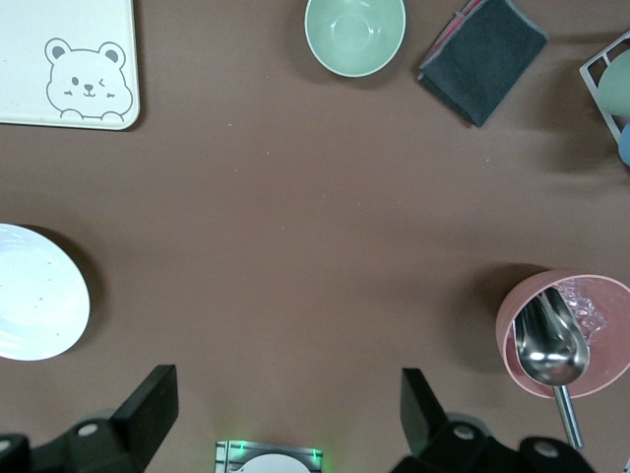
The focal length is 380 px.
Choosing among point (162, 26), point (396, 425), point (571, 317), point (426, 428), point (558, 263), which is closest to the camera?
point (426, 428)

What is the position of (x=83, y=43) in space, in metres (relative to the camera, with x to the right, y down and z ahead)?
(-0.311, -0.257, 0.500)

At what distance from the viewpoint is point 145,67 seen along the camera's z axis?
0.51m

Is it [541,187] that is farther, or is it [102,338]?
[102,338]

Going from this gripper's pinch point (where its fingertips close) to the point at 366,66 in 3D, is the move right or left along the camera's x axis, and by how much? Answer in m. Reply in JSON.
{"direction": "right", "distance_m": 0.073}

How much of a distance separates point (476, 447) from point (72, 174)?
0.62 metres

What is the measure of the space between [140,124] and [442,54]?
0.42m

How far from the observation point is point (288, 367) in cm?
64.6

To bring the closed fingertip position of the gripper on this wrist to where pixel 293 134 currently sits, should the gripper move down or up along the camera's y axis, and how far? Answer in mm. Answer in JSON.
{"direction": "up", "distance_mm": 206}

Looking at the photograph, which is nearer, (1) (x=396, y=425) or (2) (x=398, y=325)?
(2) (x=398, y=325)

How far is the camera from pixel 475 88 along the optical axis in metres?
0.51

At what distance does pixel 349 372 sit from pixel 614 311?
41.9 cm

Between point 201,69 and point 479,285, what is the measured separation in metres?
0.52

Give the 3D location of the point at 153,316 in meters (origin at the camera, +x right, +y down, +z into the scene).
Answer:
(-0.268, 0.128, 0.618)

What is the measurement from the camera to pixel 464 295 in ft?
2.00

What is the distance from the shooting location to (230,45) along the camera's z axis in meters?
0.50

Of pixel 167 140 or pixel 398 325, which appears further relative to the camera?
pixel 398 325

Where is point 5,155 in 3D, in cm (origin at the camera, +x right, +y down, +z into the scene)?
(-44.8, -11.9, 54.2)

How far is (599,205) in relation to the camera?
1.867ft

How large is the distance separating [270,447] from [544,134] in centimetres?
69.1

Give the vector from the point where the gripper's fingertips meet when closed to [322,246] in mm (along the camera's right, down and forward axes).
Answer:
(18, -46, 421)

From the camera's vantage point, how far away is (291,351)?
63.7 centimetres

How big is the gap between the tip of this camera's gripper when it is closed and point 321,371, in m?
0.52

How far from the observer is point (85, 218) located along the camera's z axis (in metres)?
0.57

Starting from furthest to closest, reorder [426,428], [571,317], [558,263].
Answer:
1. [558,263]
2. [571,317]
3. [426,428]

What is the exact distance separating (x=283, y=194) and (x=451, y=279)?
295mm

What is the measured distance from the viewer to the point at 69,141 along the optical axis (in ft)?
1.76
